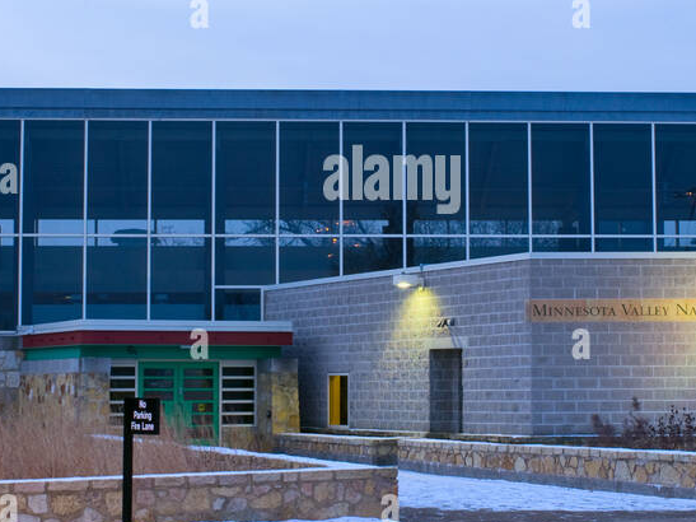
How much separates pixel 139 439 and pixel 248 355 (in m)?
17.3

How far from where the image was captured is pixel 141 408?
17613mm

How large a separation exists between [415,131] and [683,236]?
803 centimetres

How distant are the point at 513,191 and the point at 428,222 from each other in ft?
8.36

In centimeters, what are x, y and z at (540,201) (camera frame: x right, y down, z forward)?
(540, -166, 4375)

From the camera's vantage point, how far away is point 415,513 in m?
20.9

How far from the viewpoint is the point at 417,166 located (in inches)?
1728

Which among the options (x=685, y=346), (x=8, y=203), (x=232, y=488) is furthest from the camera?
(x=8, y=203)

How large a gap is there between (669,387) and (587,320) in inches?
83.0

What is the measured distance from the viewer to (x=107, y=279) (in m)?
43.4

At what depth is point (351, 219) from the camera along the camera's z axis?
144 ft

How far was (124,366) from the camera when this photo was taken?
123ft

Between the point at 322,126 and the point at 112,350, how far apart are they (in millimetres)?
10109

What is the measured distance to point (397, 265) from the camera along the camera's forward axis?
43.1 m

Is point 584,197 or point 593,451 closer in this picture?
point 593,451

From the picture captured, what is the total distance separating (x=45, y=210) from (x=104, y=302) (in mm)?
3039

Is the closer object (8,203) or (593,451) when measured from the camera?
(593,451)

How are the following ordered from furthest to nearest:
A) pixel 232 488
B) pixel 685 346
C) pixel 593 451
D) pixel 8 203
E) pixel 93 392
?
pixel 8 203
pixel 93 392
pixel 685 346
pixel 593 451
pixel 232 488

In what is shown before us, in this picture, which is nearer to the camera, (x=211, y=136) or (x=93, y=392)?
(x=93, y=392)

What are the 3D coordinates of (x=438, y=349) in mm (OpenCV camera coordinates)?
(1983, 1937, 34270)

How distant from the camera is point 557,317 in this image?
3074 centimetres

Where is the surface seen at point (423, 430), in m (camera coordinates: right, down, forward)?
(1.65, 3.72, 34.27)

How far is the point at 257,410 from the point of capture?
39669 mm
